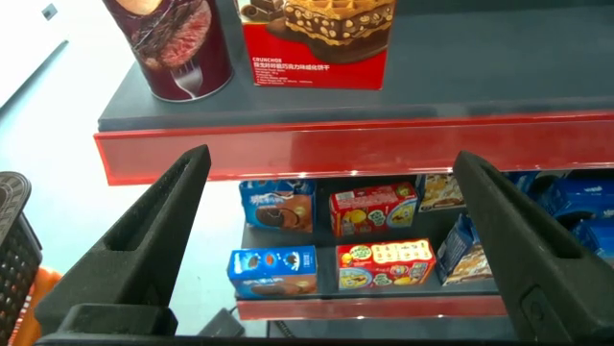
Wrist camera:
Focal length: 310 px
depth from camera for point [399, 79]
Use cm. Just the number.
23.7
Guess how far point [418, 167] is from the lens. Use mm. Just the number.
233
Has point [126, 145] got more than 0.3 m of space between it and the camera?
No.
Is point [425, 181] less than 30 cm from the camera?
No.
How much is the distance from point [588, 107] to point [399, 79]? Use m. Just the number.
0.127
